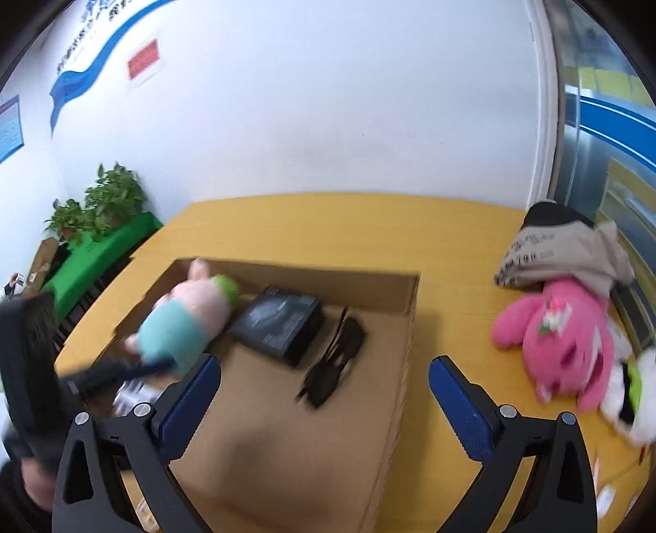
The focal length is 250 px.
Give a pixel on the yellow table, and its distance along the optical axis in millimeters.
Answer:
(451,303), 381 millimeters

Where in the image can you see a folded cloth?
[561, 254]

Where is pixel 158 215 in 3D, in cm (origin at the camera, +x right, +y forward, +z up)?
(-87.0, 106.8, 35.3)

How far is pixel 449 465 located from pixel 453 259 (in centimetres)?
38.6

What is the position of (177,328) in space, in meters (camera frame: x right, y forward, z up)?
(-0.197, 0.290, -0.061)

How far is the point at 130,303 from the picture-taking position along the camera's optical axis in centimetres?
49.4

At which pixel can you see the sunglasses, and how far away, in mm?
(334, 361), 305 mm

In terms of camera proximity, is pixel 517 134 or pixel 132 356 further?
pixel 517 134

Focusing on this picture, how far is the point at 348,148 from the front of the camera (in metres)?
0.676

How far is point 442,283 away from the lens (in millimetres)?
417

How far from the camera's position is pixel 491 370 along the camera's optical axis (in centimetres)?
27.7

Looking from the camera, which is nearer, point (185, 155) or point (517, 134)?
point (517, 134)

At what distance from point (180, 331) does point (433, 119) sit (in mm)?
758

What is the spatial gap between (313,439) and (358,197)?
26.40 inches

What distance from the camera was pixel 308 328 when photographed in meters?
0.332

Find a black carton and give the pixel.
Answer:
[279,324]

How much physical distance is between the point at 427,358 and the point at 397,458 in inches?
5.72

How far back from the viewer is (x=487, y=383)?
0.265 meters

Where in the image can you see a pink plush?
[561, 340]

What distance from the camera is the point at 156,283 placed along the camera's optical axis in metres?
0.388

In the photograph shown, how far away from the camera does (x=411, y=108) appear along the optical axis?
1.767ft

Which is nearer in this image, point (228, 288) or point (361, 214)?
point (228, 288)

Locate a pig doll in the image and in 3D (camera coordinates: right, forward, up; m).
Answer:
(184, 315), at (-0.193, 0.306, -0.046)
